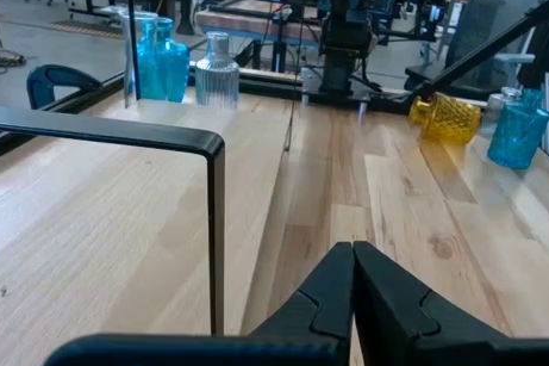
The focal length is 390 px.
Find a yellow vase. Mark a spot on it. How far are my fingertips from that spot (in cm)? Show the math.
Where the fingertips would meet: at (356, 260), depth ≈ 11.0 cm
Yellow vase: at (445, 117), depth ≈ 61.1 cm
Forward = object depth - fingertip depth = 61.1 - 11.0 = 50.1 cm
Right of the fingertips ≈ 18.9 cm
Down from the fingertips ≈ -13.9 cm
Total distance = √(forward² + right² + down²) = √(50.1² + 18.9² + (-13.9)²) = 55.3 cm
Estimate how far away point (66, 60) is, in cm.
365.2
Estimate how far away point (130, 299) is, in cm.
21.8
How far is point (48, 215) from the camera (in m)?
0.273
